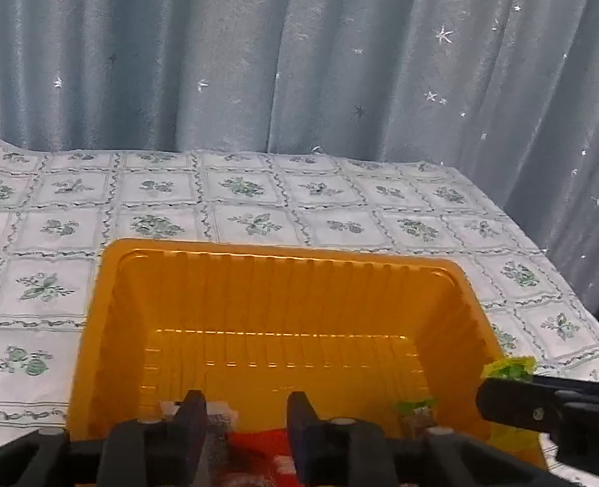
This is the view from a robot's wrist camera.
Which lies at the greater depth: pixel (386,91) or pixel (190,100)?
Pixel (386,91)
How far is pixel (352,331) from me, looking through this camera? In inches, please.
14.0 inches
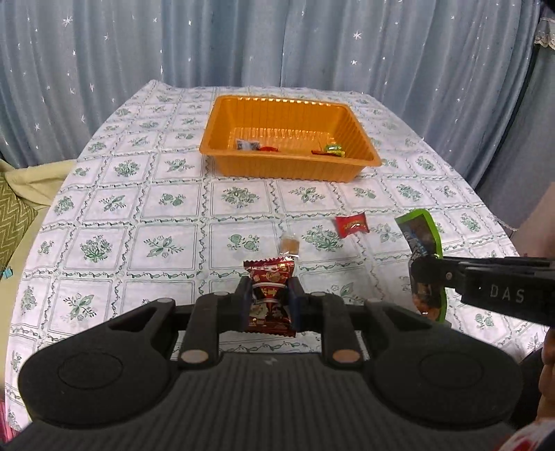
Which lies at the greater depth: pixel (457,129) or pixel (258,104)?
Pixel (457,129)
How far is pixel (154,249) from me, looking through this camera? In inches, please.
11.7 inches
